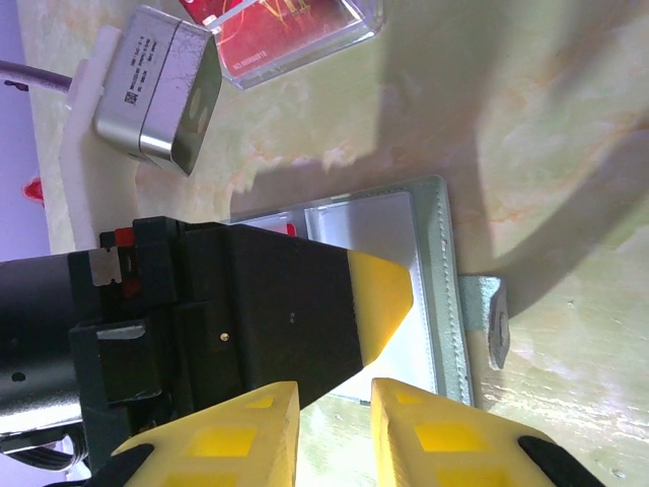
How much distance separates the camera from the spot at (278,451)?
2.5 inches
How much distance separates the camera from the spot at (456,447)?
2.8 inches
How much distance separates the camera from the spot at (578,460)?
5.4 inches
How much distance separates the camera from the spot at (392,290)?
5.1 inches
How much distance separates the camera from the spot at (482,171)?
5.9 inches
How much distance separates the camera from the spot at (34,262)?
4.9 inches
